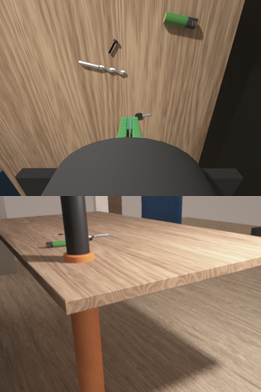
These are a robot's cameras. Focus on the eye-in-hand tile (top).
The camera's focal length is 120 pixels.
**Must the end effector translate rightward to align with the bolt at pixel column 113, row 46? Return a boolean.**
False

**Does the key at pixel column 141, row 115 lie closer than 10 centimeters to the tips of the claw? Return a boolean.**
False

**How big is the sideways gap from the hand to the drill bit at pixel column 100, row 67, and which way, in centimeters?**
8 centimeters left

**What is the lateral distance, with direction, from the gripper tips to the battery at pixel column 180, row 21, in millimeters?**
108 millimeters right

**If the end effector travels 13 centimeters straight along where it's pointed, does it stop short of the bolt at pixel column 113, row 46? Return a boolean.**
True

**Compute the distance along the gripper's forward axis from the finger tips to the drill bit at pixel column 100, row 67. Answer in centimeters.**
21 centimeters

